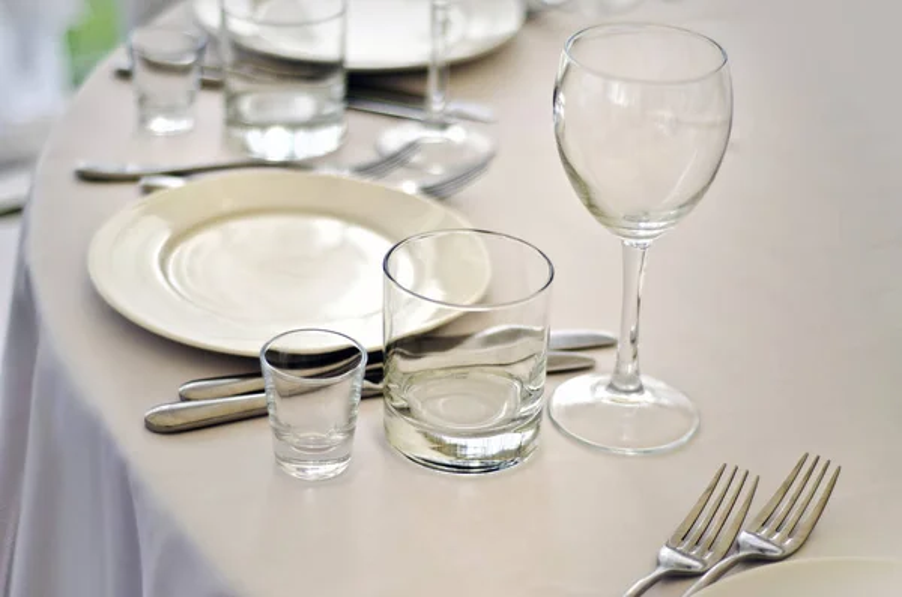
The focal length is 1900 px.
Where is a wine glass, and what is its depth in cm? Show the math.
Position in the image: (636, 196)
Opposite edges: (621, 451), (648, 24)
Size in pixels = √((648 − 621)² + (451 − 24)²) = 428 px
Real size ≈ 19.1 cm
Depth = focal length × real size ÷ size in pixels = 1900 × 19.1 ÷ 428 = 84.8 cm
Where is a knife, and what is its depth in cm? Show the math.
Position in the image: (257, 402)
Opposite edges: (145, 420), (591, 361)
Size in pixels = √((591 − 145)² + (420 − 361)²) = 450 px
Real size ≈ 20.7 cm
Depth = focal length × real size ÷ size in pixels = 1900 × 20.7 ÷ 450 = 87.4 cm
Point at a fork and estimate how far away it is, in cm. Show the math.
Position in the image: (406, 187)
Opposite edges: (139, 184), (487, 166)
Size in pixels = √((487 − 139)² + (184 − 166)²) = 348 px
Real size ≈ 20.5 cm
Depth = focal length × real size ÷ size in pixels = 1900 × 20.5 ÷ 348 = 111.9 cm
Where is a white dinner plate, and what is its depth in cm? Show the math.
Position in the image: (269, 259)
Opposite edges: (89, 265), (483, 250)
Size in pixels = √((483 − 89)² + (265 − 250)²) = 394 px
Real size ≈ 21.1 cm
Depth = focal length × real size ÷ size in pixels = 1900 × 21.1 ÷ 394 = 101.8 cm
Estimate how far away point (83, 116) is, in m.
1.212
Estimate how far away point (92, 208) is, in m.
1.078
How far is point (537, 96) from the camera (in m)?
1.288
